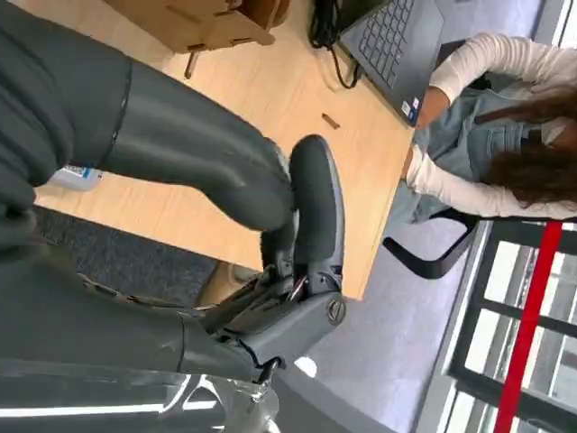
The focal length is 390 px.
Operator: Estimate depth: pixel column 92, row 246. (Unit: inches) Round it. Spell it out.
Robot: forty-two inches
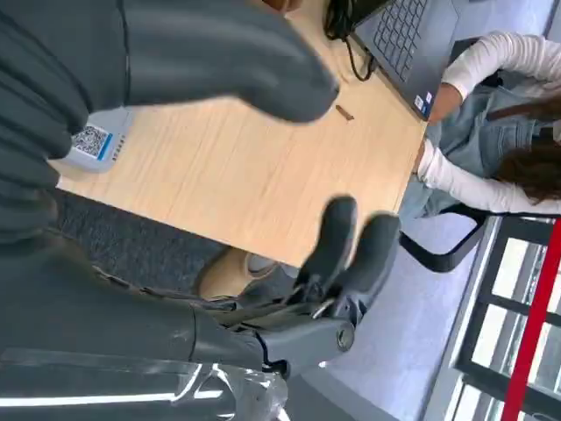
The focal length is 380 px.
Operator: Estimate depth: pixel column 418, row 272. (Unit: inches) Round it. Spell it out.
Robot: one hundred two inches
